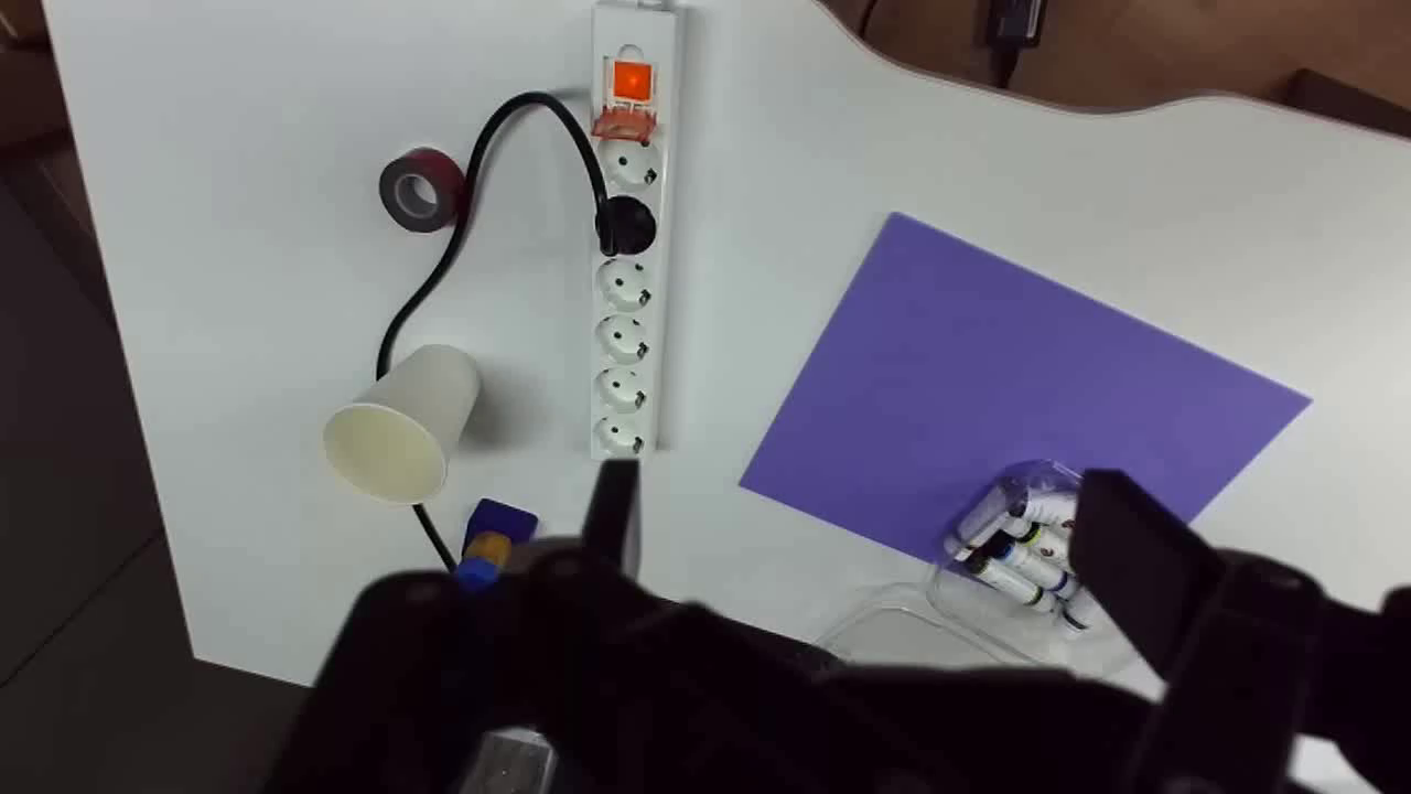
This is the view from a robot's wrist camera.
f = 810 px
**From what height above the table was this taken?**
20.6 in

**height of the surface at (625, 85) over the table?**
1.6 in

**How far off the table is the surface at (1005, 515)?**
1.1 in

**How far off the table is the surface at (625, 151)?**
1.0 in

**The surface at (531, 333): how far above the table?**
0.0 in

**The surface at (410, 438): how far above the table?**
3.9 in

